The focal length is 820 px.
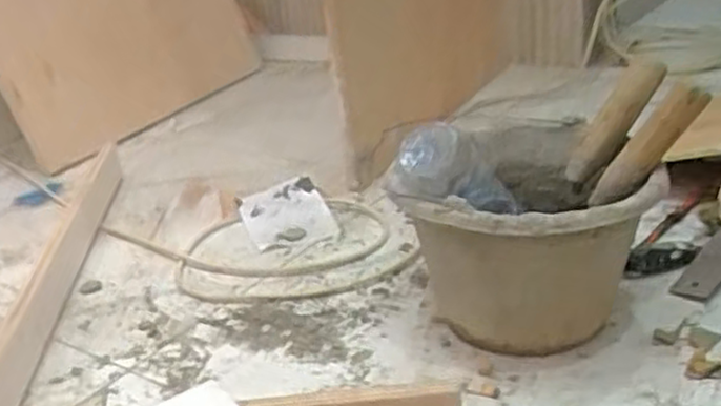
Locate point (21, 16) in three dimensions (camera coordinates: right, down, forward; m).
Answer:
(-0.545, -0.300, 1.323)

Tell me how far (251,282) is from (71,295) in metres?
0.20

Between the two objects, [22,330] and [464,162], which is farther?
[22,330]

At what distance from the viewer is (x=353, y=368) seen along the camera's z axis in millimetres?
739

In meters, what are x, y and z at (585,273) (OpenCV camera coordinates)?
(0.184, 0.058, 0.671)

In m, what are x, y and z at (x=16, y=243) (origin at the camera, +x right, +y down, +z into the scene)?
(-0.445, 0.052, 1.054)

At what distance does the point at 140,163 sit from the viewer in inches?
50.88

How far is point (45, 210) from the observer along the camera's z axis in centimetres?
112.8

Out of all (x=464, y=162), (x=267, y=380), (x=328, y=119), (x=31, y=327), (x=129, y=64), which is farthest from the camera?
(x=129, y=64)

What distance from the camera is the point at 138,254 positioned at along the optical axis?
998 millimetres

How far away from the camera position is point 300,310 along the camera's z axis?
0.84m

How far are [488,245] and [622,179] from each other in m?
0.14

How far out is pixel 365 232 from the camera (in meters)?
0.99

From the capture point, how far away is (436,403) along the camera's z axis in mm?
598

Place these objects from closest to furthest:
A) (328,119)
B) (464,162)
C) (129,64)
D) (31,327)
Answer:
(464,162) → (31,327) → (328,119) → (129,64)

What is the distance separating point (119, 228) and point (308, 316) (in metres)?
0.36

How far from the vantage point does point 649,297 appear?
803 mm

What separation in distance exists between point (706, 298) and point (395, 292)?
301 millimetres

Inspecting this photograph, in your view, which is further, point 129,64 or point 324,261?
point 129,64

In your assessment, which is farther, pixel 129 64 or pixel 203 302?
pixel 129 64

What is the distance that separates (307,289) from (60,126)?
66.0 centimetres

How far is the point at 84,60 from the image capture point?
141.6 cm

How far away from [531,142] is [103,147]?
2.436 feet
